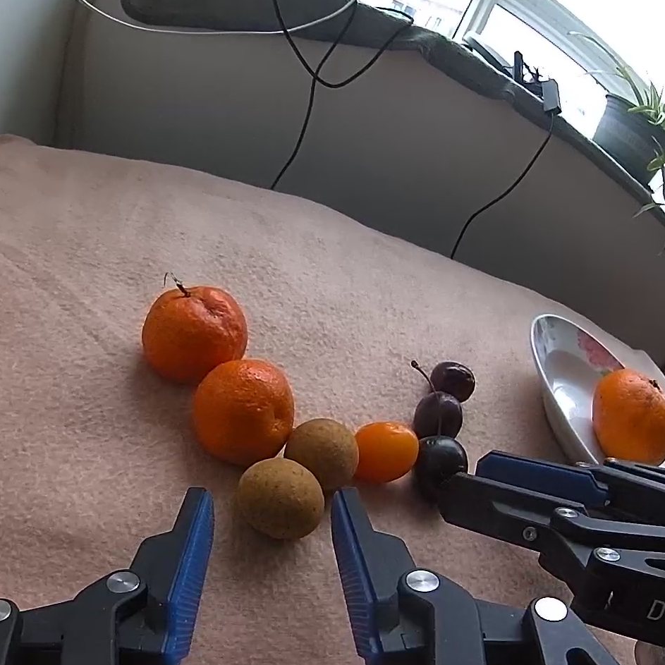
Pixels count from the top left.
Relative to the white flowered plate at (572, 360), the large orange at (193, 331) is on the left in the image.
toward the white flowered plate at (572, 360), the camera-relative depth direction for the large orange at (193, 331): farther
